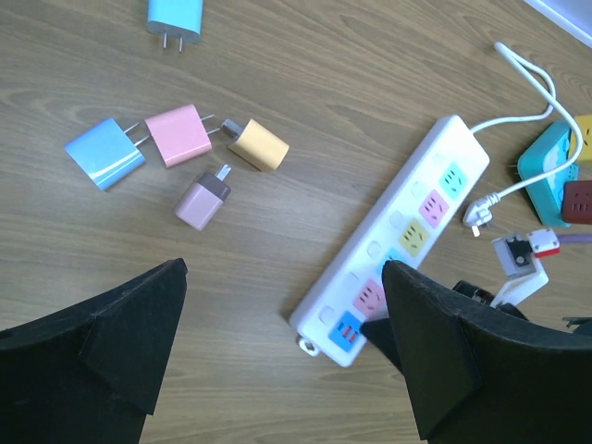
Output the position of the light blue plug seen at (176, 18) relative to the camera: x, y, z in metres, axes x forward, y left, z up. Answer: (0.288, 0.099, 0.168)
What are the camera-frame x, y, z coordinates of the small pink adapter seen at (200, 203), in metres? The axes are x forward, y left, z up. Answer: (0.294, 0.080, 0.020)
